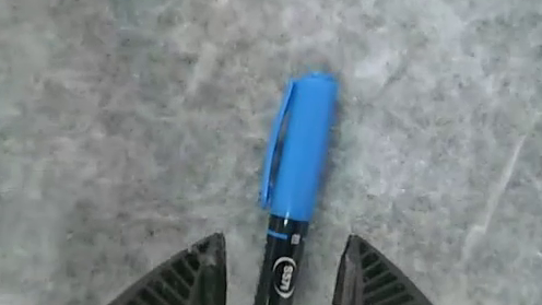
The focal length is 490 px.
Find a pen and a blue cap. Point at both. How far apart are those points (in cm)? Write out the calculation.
Pen: pixel (297, 144), depth ≈ 13.4 cm
Blue cap: pixel (305, 117), depth ≈ 13.4 cm
Difference across the image ≈ 0.8 cm
Depth difference = 13.4 - 13.4 = 0.0 cm
Straight-line distance = √(difference across the image² + depth difference²) = √(0.8² + 0.0²) = 0.8 cm
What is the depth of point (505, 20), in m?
0.146
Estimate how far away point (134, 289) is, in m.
0.106
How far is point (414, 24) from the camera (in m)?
0.146
